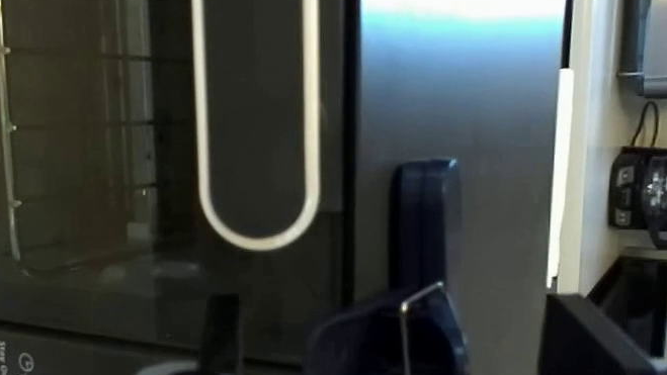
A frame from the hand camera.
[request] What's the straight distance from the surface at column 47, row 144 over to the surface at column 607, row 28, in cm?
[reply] 137.9
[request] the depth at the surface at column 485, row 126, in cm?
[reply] 26.1
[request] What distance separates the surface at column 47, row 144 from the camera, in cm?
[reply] 22.6
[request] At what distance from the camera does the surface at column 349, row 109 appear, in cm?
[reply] 18.0
